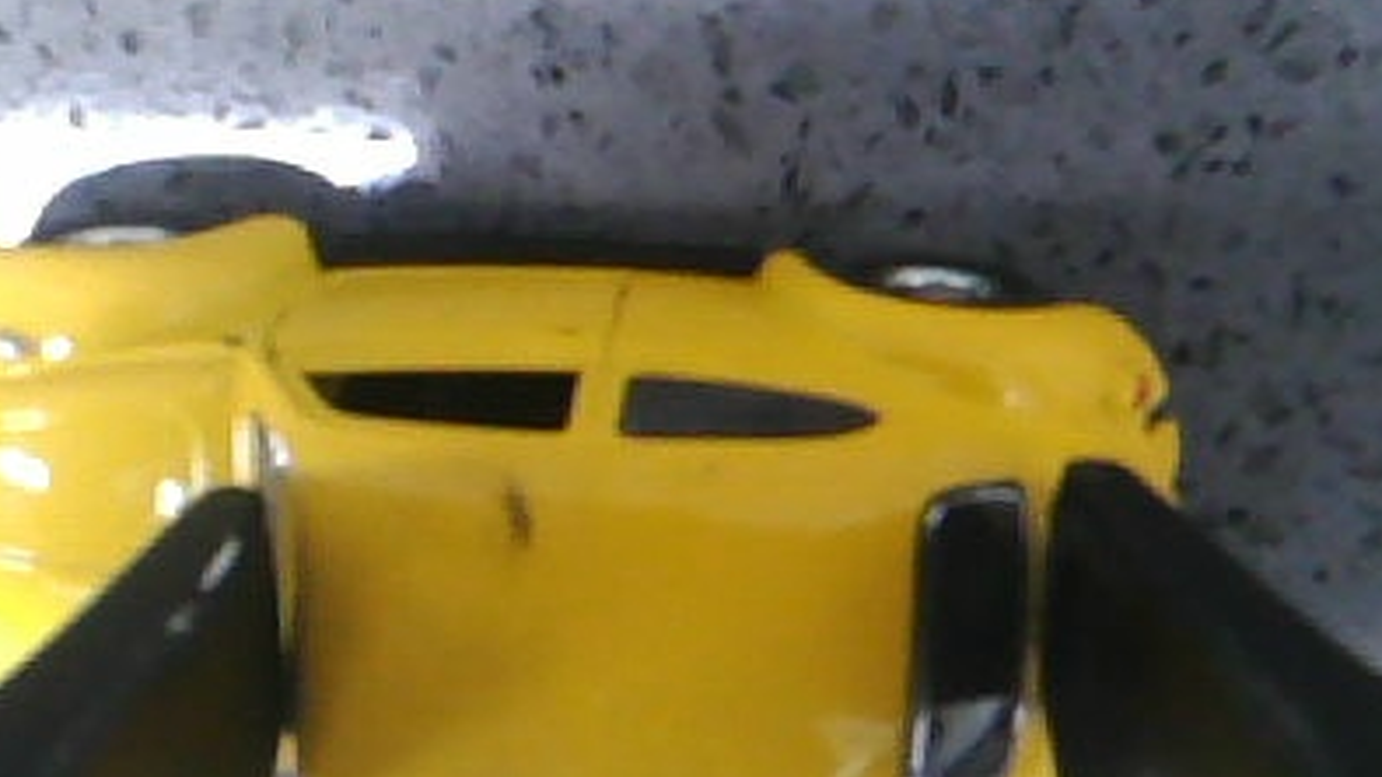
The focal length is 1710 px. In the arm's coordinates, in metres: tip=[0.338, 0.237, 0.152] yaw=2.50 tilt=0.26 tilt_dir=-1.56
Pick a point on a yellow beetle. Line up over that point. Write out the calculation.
Yellow beetle: at (656, 554)
Going straight down, the gripper lands at: (689, 606)
Error right in the picture ≈ -0.002 m
Error up in the picture ≈ 0.006 m
Picture right, in the arm's axes = (cos(yaw), sin(yaw)) = (cos(2.50), sin(2.50)) = (-0.801, 0.598)
Picture up, in the arm's axes = (-sin(yaw), cos(yaw)) = (-0.598, -0.801)
Move = error right × picture right + error up × picture up = -0.002 × (-0.801, 0.598) + 0.006 × (-0.598, -0.801) = (-0.002, -0.006) m
Goal = tip + move = (0.338, 0.237) + (-0.002, -0.006) = (0.336, 0.231) m
Distance to move = √((-0.002)² + (-0.006)²) = 0.006 m
Lined up already (within 0.02 m)? 0.006 < 0.02, so yes
